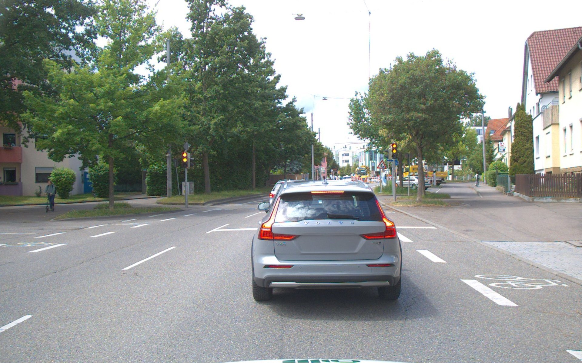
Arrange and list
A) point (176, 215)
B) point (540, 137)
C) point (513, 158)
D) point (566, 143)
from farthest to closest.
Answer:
point (513, 158)
point (540, 137)
point (566, 143)
point (176, 215)

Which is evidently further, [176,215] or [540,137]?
[540,137]

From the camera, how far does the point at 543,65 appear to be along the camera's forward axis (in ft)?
134

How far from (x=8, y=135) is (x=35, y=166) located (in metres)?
3.35

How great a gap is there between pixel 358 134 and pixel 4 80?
25.9 meters

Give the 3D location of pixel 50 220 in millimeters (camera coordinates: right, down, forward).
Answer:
(-10970, 1786, 21903)

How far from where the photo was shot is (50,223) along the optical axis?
20.6 metres

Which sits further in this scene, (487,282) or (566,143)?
(566,143)

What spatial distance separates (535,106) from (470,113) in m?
22.7

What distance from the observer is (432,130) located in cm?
2677

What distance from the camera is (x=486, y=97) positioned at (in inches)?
966

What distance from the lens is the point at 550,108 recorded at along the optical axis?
1292 inches

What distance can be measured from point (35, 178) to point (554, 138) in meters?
39.0

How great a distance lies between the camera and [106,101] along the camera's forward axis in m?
21.9

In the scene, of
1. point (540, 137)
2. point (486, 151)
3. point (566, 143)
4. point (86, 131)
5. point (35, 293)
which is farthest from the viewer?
point (486, 151)

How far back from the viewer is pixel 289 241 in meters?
5.42

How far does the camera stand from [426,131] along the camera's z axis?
24452 mm

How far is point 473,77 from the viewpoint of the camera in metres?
23.3

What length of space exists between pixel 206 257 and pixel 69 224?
1262 centimetres

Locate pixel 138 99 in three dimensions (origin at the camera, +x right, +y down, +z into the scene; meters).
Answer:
(-8.10, -3.91, 25.15)

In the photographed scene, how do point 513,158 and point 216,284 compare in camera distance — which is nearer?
point 216,284

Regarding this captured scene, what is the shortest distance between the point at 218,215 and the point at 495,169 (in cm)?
4403

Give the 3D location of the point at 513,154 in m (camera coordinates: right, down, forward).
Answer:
(18.03, -1.88, 40.51)
